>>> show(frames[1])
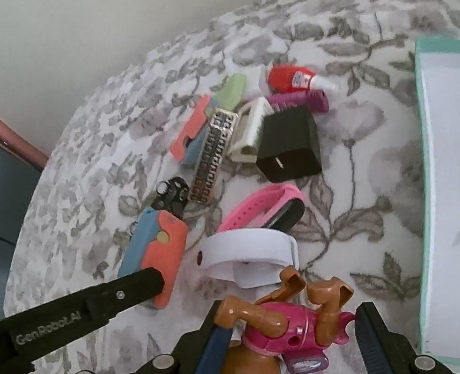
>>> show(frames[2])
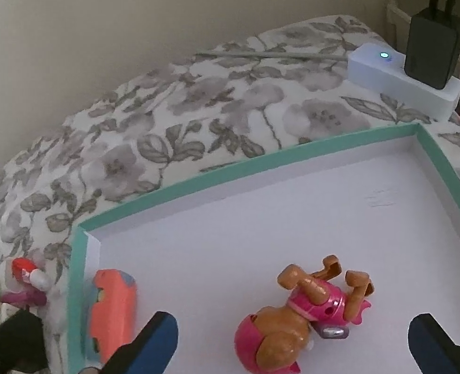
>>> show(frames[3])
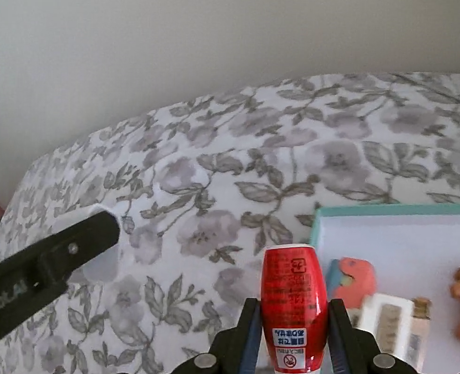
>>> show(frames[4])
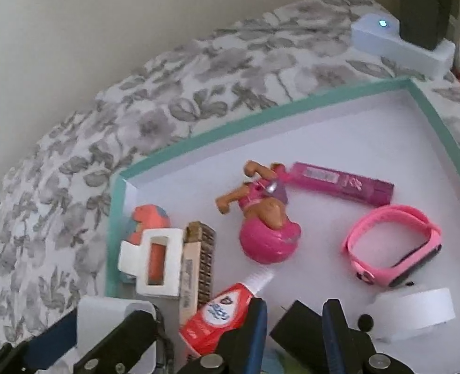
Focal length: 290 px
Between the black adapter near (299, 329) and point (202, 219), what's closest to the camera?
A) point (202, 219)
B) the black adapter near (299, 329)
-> B) the black adapter near (299, 329)
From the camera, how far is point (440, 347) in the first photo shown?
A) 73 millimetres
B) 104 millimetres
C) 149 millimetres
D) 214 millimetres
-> B) 104 millimetres
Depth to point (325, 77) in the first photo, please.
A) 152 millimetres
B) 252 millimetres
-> B) 252 millimetres
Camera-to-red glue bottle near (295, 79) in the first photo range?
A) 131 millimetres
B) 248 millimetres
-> B) 248 millimetres
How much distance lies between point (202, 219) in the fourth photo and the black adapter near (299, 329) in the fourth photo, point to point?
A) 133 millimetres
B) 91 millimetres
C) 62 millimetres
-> A) 133 millimetres
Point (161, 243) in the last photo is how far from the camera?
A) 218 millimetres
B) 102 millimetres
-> A) 218 millimetres
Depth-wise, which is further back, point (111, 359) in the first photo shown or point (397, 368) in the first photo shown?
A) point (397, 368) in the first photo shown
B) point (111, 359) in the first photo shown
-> B) point (111, 359) in the first photo shown
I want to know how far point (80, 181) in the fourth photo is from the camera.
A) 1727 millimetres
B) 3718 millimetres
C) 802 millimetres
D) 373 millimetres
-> D) 373 millimetres
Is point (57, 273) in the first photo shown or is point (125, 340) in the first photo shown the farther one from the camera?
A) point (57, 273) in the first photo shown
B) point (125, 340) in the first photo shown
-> A) point (57, 273) in the first photo shown
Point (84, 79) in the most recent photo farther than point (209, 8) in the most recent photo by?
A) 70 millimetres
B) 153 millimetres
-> A) 70 millimetres
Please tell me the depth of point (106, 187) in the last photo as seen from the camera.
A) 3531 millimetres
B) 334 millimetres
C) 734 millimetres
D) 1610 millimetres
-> B) 334 millimetres
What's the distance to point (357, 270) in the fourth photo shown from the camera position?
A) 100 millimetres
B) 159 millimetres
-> B) 159 millimetres
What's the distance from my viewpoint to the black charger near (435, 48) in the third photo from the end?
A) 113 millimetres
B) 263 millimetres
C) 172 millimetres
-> C) 172 millimetres
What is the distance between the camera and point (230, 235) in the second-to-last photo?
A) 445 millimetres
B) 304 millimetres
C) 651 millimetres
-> B) 304 millimetres
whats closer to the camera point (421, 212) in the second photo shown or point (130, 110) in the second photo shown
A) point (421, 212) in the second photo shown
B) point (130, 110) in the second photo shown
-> A) point (421, 212) in the second photo shown
